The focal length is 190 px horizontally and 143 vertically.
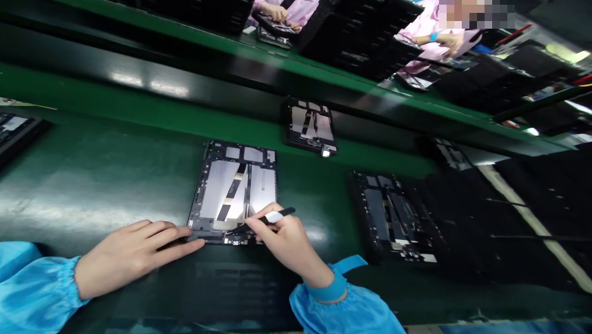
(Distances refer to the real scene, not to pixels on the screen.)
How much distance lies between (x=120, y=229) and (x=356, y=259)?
1.070 feet

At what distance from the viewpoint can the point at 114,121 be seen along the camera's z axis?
285 millimetres

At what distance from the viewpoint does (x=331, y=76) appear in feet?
2.931

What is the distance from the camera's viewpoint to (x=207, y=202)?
0.950 feet

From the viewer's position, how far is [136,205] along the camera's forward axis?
24.9cm

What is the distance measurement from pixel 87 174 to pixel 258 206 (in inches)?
11.61

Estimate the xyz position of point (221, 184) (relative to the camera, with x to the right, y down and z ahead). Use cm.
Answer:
(-13.2, 4.4, 31.7)

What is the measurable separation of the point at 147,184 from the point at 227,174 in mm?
140

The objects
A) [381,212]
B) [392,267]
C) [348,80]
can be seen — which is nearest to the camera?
[392,267]

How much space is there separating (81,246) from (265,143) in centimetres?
39.4

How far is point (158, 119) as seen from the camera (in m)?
0.344

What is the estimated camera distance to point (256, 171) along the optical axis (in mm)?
371

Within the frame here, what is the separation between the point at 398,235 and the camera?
48.8cm

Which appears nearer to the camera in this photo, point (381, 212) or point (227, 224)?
point (227, 224)

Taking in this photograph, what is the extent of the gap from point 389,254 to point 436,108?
4.060 feet

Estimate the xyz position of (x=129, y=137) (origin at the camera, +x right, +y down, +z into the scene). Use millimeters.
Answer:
(-318, -73, 287)

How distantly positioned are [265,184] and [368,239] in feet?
0.820

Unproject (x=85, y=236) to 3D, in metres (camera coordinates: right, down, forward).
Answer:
(-0.287, 0.132, 0.204)

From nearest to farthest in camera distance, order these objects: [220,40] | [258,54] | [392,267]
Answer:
[392,267] → [220,40] → [258,54]

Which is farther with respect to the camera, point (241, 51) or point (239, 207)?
point (241, 51)

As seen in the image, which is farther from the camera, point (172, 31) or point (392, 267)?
point (172, 31)

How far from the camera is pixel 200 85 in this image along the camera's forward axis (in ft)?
1.512

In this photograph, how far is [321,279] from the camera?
27.1cm
